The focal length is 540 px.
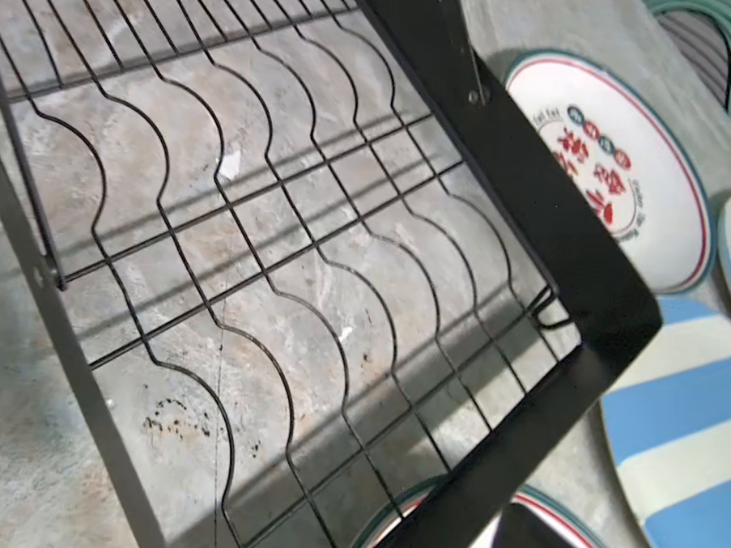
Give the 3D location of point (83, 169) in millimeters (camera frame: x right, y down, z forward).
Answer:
(-141, -48, 246)

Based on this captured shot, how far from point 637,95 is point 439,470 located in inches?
15.28

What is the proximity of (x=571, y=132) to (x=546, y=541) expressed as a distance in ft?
1.430

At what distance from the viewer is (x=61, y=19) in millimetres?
262

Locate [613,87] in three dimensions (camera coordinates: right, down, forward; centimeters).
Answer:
(20.1, -15.1, 51.2)

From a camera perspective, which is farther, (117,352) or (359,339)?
(359,339)

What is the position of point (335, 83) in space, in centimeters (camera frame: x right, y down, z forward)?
(-2.1, -11.7, 35.5)

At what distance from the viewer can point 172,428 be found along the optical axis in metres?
0.239

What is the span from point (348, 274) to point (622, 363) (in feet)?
0.477

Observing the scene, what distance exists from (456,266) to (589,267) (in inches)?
2.82

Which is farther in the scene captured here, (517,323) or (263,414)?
(517,323)

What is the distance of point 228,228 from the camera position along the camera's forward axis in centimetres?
28.0

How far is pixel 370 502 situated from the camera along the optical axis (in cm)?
28.2

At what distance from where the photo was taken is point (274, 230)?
0.295 meters

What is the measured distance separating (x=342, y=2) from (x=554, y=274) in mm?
219

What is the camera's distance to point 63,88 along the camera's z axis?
0.251 m

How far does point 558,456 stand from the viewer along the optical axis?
35.9 cm

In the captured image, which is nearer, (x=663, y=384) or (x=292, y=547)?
(x=292, y=547)

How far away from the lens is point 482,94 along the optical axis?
1.139 feet

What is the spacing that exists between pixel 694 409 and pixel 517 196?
0.180 m

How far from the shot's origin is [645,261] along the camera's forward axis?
1.532 ft

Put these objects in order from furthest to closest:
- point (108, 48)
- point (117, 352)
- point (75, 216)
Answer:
point (108, 48) → point (75, 216) → point (117, 352)

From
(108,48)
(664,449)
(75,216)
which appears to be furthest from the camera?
(664,449)
